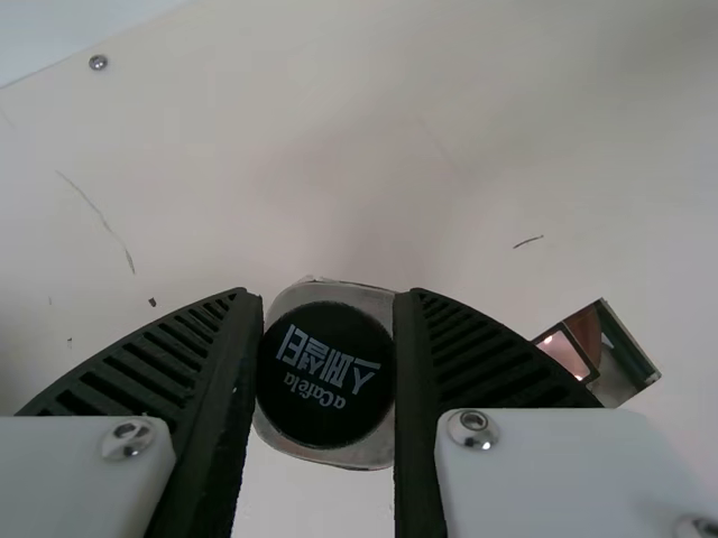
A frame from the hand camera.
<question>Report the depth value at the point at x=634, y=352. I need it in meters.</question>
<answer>0.276m</answer>
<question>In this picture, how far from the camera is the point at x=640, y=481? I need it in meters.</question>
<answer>0.060m</answer>
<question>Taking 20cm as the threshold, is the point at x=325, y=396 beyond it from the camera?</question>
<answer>No</answer>
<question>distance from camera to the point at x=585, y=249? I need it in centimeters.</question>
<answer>29.5cm</answer>
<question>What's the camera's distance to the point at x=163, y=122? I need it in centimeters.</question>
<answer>32.7cm</answer>
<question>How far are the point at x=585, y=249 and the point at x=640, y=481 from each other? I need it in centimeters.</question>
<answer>26.5cm</answer>
